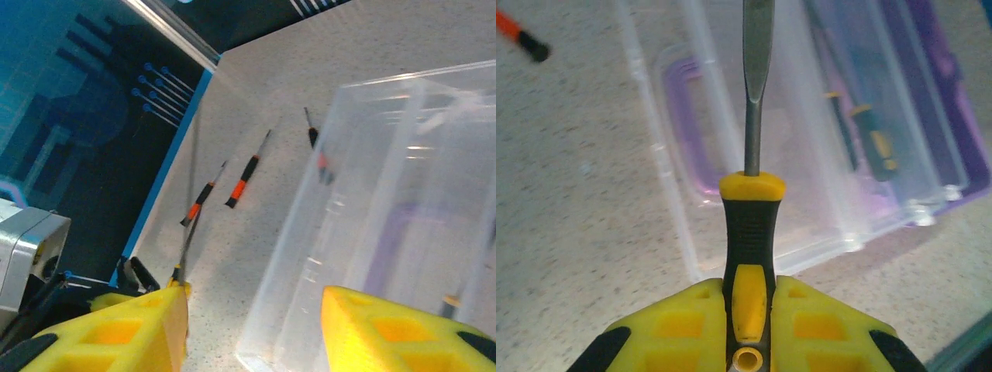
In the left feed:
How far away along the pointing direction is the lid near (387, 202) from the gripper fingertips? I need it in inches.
approximately 4.3 inches

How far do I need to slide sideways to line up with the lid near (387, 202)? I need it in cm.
right: 9.1 centimeters

